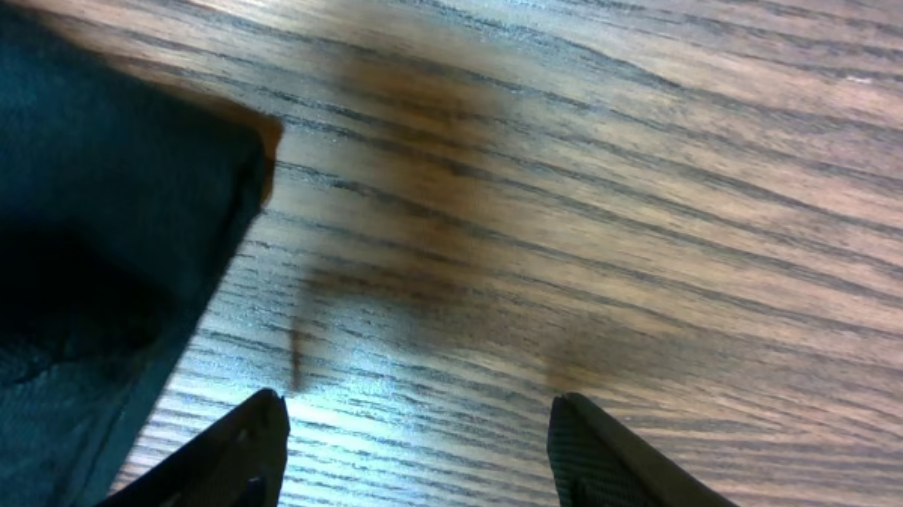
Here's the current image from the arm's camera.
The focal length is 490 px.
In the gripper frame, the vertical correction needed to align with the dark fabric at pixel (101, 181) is four centimetres up.
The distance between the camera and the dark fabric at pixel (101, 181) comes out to nine centimetres.
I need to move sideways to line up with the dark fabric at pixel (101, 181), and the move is six centimetres left.
